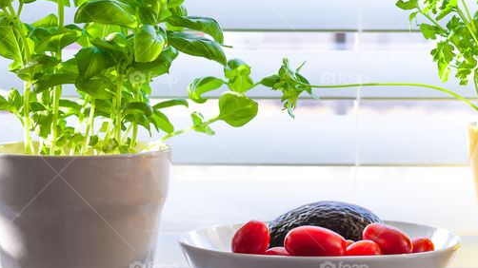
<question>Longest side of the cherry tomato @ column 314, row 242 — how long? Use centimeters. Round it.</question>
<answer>4</answer>
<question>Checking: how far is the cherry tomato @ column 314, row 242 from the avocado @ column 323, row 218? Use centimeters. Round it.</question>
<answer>5</answer>
